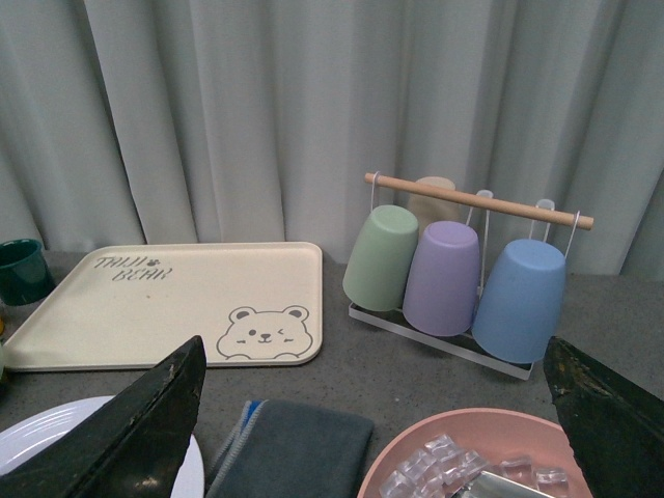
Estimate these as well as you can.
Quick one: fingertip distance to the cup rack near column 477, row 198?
0.41 metres
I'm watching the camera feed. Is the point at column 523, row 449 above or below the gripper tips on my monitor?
below
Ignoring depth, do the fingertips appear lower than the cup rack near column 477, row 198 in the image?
yes
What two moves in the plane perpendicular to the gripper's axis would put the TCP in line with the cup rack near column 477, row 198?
right: 0.16 metres; down: 0.11 metres
